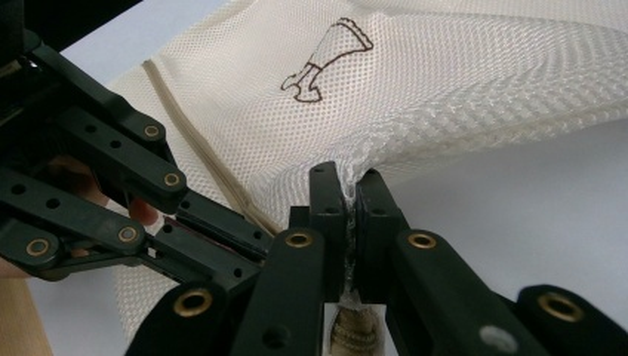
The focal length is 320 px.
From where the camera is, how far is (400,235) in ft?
0.24

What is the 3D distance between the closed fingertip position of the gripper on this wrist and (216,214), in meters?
0.05

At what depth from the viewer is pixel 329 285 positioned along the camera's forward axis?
0.08m

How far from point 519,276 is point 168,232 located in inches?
6.26

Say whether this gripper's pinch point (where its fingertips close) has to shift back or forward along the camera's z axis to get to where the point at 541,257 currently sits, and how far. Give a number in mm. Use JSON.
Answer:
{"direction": "forward", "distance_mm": 45}

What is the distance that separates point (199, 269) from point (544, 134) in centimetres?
13.8

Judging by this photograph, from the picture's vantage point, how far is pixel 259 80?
0.28 metres

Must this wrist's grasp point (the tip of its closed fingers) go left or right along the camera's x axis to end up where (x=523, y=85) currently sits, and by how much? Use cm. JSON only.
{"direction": "right", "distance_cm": 7.0}

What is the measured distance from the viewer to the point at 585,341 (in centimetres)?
4.8

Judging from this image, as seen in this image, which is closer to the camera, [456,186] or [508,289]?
[508,289]

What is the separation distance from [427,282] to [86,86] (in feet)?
0.45

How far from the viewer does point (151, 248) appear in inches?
4.61

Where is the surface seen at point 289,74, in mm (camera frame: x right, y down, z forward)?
(-21, -88, 277)

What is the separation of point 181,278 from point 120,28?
44.4 cm

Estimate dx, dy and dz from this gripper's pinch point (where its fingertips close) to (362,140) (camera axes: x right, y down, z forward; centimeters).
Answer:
(0.9, -2.0, 0.3)

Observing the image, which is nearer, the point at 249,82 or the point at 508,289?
the point at 508,289

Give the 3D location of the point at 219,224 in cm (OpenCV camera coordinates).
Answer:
(-3.6, 1.8, 12.3)

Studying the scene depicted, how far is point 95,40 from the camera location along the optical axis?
0.42m

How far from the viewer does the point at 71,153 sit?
131mm

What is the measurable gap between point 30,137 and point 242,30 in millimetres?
263

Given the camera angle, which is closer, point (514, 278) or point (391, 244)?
point (391, 244)

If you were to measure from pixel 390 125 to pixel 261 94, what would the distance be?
178 millimetres

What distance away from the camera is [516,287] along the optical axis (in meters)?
0.15

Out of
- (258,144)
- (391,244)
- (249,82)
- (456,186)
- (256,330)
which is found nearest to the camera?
(256,330)

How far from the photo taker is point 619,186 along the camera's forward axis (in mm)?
168

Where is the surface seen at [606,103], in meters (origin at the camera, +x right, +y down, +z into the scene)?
(0.104, -0.027, 0.114)

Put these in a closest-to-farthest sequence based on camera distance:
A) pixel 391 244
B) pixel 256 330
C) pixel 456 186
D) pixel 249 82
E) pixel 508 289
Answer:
pixel 256 330
pixel 391 244
pixel 508 289
pixel 456 186
pixel 249 82
